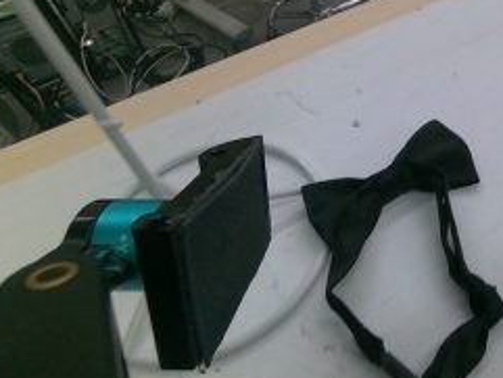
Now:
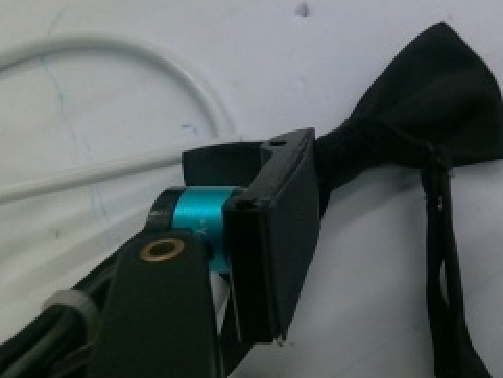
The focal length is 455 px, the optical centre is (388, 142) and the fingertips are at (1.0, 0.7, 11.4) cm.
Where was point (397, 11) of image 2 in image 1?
[408, 120]
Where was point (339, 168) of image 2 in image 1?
[389, 189]
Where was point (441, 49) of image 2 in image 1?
[435, 131]
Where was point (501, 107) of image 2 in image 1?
[471, 157]
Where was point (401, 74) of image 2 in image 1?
[415, 144]
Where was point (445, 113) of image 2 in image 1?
[441, 158]
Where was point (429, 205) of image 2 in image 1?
[438, 207]
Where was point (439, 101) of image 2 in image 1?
[437, 152]
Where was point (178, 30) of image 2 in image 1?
[285, 137]
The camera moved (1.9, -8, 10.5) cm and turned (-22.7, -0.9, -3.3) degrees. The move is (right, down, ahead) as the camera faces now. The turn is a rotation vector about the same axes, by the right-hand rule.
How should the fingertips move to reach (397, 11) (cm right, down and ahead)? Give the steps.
Match in image 1: (408, 120)
Lens distortion: small
Without the rotation = (408, 120) rotated by (22.7, 0.9, 3.3) degrees = (425, -73)
Disparity in y = -73 - 11 = -84 px
Pixels from centre = -73 - 142 = -215 px
Depth = (focal length · move down - pixels from centre · move ahead) / disparity = (455 · (-8) - (-215) · 10.5) / (-84) = (-3640 - (-2257.5)) / (-84) = -1382.5 / (-84) = 16.5 cm
Right of the camera = (x - centre x) · depth / focal length = (397 - 388) · 16.5 / 455 = 0.3 cm
Down from the camera = (y - centre y) · depth / focal length = (11 - 142) · 16.5 / 455 = -4.8 cm
From the fingertips = (right, down, depth) - fingertips = (0.3, -4.8, 16.5) - (1.0, 0.7, 11.4) = (-0.7, -5.5, 5.1) cm
Would the fingertips close on that exact spot? no
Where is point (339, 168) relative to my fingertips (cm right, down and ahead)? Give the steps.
Match in image 1: (389, 189)
Lens distortion: small
Without the rotation = (389, 189) rotated by (22.7, 0.9, 3.3) degrees = (399, 5)
Disparity in y = 5 - 168 = -163 px
Pixels from centre = 5 - 142 = -137 px
Depth = (focal length · move down - pixels from centre · move ahead) / disparity = (455 · (-8) - (-137) · 10.5) / (-163) = (-3640 - (-1438.5)) / (-163) = -2201.5 / (-163) = 13.5 cm
Right of the camera = (x - centre x) · depth / focal length = (339 - 388) · 13.5 / 455 = -1.5 cm
Down from the camera = (y - centre y) · depth / focal length = (168 - 142) · 13.5 / 455 = 0.8 cm
From the fingertips = (right, down, depth) - fingertips = (-1.5, 0.8, 13.5) - (1.0, 0.7, 11.4) = (-2.5, 0.1, 2.1) cm
Would the fingertips close on that exact spot? no
